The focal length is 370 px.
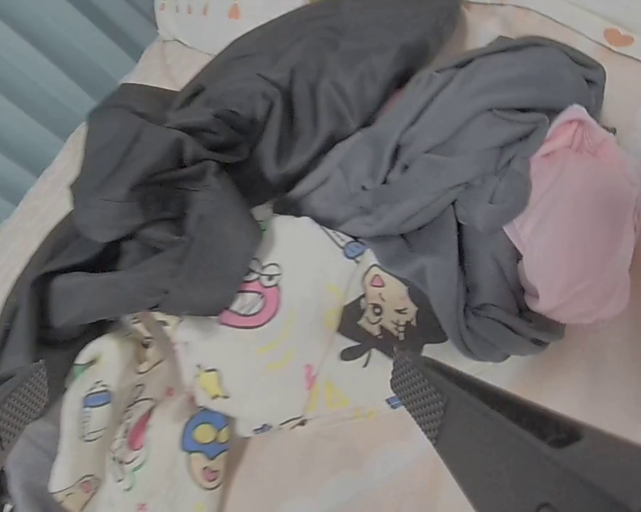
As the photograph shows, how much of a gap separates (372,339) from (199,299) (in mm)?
91

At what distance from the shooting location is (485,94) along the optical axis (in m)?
0.163

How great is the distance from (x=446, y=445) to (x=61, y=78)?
4.756 ft

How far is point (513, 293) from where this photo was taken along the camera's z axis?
15.6cm

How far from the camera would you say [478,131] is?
0.529 feet

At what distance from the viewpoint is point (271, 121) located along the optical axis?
0.242 meters

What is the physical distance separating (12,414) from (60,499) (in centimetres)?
19.8

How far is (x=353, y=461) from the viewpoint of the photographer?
0.649ft

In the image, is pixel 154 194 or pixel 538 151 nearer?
pixel 538 151

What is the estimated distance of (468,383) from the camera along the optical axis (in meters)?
0.080

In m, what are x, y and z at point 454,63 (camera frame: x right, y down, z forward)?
(0.078, -0.099, 0.185)

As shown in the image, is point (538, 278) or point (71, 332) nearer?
point (538, 278)

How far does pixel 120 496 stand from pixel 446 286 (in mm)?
224

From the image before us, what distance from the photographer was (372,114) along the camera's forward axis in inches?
8.80

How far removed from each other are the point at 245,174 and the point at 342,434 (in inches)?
6.62

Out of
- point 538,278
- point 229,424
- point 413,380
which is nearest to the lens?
point 413,380

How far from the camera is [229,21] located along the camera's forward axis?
38.3 cm

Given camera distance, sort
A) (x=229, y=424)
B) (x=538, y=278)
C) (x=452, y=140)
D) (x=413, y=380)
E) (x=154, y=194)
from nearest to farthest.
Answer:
(x=413, y=380) < (x=538, y=278) < (x=452, y=140) < (x=154, y=194) < (x=229, y=424)

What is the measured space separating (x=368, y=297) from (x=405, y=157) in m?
0.071

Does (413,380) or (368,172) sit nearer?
(413,380)

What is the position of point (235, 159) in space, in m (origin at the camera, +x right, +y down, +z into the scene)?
(-0.054, -0.062, 0.229)

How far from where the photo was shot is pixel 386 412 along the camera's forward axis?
20.2 centimetres

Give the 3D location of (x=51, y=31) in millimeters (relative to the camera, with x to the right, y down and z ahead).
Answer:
(-885, -754, 864)
